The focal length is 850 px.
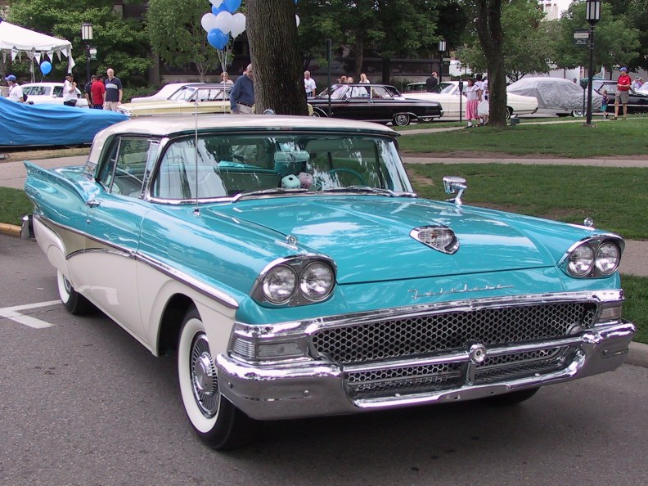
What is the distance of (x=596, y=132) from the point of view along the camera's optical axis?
64.1ft

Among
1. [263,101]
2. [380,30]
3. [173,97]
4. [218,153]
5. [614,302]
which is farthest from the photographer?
[380,30]

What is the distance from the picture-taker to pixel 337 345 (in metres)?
3.44

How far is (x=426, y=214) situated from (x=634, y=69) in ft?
179

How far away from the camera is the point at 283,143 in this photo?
4896 mm

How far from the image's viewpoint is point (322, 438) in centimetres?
406

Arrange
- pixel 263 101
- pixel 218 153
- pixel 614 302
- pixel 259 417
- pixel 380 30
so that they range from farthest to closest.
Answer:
pixel 380 30, pixel 263 101, pixel 218 153, pixel 614 302, pixel 259 417

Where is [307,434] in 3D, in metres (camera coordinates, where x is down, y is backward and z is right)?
(0.93, -4.12, -0.08)

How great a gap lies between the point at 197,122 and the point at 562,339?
7.71 ft

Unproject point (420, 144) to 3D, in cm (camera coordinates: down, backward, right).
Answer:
(-212, -1822, 209)

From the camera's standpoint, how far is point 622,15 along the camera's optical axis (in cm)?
5179

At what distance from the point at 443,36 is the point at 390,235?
44809 millimetres

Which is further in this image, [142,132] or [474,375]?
[142,132]

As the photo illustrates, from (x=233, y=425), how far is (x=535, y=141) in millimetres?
14908

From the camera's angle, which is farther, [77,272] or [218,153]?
[77,272]

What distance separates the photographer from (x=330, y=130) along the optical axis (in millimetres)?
5040

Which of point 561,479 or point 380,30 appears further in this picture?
point 380,30

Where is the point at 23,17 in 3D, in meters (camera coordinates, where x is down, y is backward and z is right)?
(-11.31, -42.65, -15.09)

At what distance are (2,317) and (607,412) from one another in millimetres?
4343

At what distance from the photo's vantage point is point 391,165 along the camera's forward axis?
5208 millimetres

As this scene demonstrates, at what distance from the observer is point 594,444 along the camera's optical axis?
4042mm

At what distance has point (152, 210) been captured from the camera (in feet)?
14.9

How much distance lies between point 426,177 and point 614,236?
8.78 m
